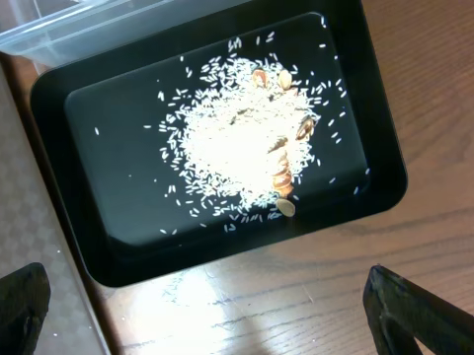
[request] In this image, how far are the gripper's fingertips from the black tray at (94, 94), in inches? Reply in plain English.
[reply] Straight-line range from the fingertips to the black tray at (94, 94): 9.8 inches.
